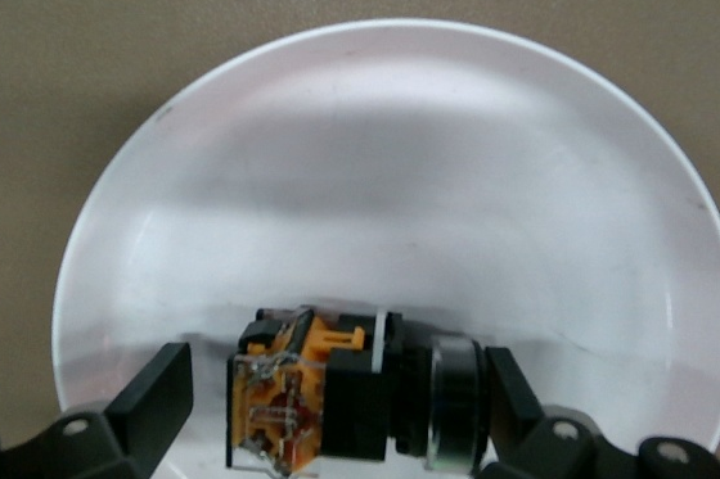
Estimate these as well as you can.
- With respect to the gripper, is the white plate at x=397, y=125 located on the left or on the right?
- Right
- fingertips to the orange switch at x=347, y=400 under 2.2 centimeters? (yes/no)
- No
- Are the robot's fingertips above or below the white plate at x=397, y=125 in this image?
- Below
